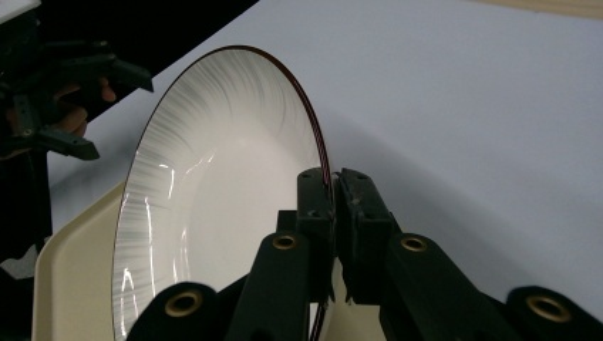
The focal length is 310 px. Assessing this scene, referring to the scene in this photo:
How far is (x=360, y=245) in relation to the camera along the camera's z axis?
7.3 cm

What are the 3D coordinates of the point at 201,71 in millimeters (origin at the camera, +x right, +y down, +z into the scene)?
(-59, -58, 183)

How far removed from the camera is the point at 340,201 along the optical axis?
91mm

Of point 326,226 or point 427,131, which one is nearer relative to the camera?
point 326,226

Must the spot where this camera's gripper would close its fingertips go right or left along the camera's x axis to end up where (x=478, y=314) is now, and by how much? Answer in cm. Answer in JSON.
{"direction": "right", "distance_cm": 1.9}

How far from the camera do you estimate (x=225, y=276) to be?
17.8cm

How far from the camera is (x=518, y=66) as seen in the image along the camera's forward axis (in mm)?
242

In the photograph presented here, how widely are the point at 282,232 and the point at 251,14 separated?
0.524m

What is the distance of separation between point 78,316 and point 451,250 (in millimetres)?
306

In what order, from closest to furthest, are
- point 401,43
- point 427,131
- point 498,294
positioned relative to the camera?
point 498,294 → point 427,131 → point 401,43

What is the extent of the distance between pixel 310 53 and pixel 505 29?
0.650 feet

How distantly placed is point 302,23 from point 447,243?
0.354m

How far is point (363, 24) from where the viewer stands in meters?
0.366

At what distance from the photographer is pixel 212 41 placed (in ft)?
1.656

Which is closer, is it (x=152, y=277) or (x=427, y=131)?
(x=152, y=277)

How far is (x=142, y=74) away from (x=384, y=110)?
0.245 meters

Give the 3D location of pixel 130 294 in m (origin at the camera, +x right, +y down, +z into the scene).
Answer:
(-0.105, 0.077, 0.189)

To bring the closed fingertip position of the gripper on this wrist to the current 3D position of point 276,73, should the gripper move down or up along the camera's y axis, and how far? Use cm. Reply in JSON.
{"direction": "up", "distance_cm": 4.9}

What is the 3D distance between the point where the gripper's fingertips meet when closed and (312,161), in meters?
0.027

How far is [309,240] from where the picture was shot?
0.245ft

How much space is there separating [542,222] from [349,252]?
162mm

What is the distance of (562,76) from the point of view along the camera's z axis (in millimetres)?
224

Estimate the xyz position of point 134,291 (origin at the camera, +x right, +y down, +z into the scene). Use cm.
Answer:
(-10.3, 7.5, 19.0)

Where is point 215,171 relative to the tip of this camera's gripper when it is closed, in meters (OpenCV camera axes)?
(-0.062, -0.006, 0.079)

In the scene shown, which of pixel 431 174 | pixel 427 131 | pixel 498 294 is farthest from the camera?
pixel 427 131

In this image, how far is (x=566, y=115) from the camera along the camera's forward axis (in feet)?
0.678

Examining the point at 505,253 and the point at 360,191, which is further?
the point at 505,253
